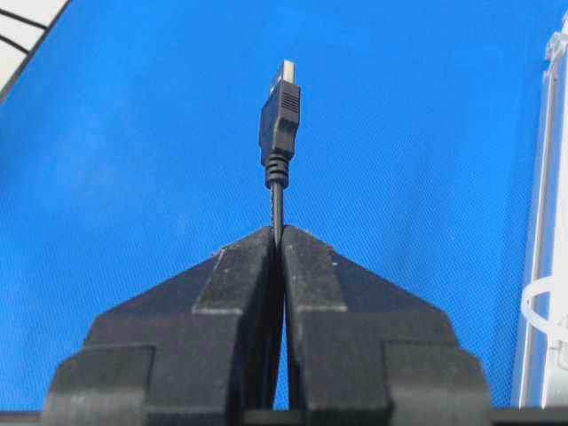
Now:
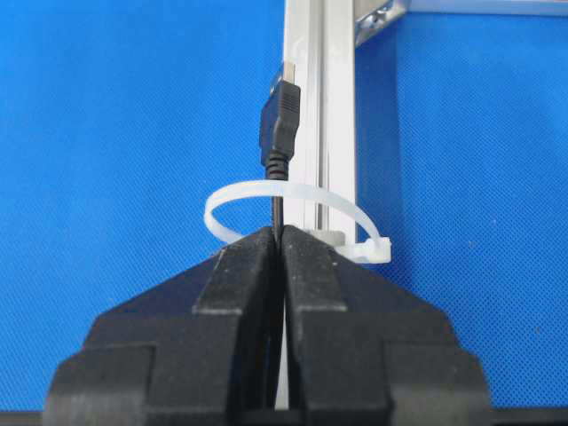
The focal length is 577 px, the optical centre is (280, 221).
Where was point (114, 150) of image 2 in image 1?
[368, 192]
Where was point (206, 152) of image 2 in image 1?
[455, 214]
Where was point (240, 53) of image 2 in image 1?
[493, 123]
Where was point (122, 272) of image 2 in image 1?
hidden
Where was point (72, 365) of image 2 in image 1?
on the gripper
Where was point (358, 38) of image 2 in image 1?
out of view
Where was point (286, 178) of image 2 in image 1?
moved
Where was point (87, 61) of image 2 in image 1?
[346, 100]
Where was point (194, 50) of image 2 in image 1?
[449, 110]
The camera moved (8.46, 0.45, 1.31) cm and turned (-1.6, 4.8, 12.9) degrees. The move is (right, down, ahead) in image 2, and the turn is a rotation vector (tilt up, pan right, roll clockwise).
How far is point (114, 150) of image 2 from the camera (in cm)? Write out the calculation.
In image 1: (368, 192)
Lens distortion: small
Corrected for the turn = (368, 192) rotated by (1.6, -4.8, -12.9) degrees = (309, 163)
Shift in x = 309 - 114 = 195 px
Pixels from centre = 309 - 280 = 29 px
Depth = (focal length * move right - pixels from centre * move ahead) / shift = (577 * 8.46 - 29 * 1.31) / 195 = (4881.42 - 37.99) / 195 = 4843.43 / 195 = 24.8 cm
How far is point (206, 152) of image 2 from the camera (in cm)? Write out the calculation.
In image 1: (455, 214)
Lens distortion: small
Corrected for the turn = (455, 214) rotated by (1.6, -4.8, -12.9) degrees = (396, 166)
Shift in x = 396 - 206 = 190 px
Pixels from centre = 396 - 280 = 116 px
Depth = (focal length * move right - pixels from centre * move ahead) / shift = (577 * 8.46 - 116 * 1.31) / 190 = (4881.42 - 151.96) / 190 = 4729.46 / 190 = 24.9 cm
